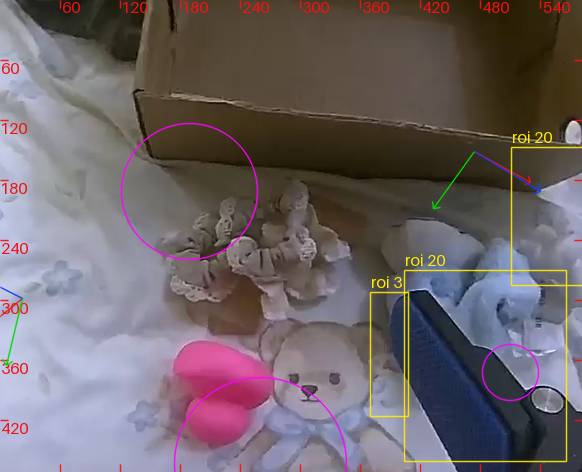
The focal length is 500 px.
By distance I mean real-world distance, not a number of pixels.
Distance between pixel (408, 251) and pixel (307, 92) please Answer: ~12.9cm
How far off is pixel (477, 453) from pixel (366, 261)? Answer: Somewhere around 20.8cm.
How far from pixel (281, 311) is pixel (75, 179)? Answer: It's about 13.9cm.
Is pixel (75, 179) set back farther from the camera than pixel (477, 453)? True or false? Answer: True
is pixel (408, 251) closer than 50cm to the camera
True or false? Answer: True
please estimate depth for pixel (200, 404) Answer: 21.3cm from the camera.
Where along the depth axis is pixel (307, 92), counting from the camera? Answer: That's 32.0cm.
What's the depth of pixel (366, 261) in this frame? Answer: Roughly 28.6cm from the viewpoint.
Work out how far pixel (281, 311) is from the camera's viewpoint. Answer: It's about 24.6cm away.
